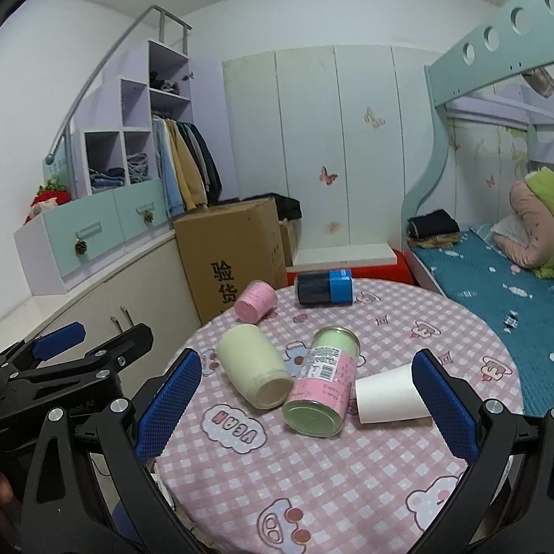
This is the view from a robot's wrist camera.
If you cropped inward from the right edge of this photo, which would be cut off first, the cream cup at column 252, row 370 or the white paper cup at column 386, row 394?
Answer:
The white paper cup.
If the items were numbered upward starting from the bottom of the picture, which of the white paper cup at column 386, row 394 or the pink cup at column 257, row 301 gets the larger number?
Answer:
The pink cup.
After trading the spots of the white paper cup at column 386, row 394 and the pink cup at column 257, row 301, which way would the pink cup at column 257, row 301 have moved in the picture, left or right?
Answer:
Right.
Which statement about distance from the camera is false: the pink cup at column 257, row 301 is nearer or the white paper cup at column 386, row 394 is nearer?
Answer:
The pink cup is nearer.
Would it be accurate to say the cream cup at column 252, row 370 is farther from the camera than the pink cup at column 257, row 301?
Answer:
No.
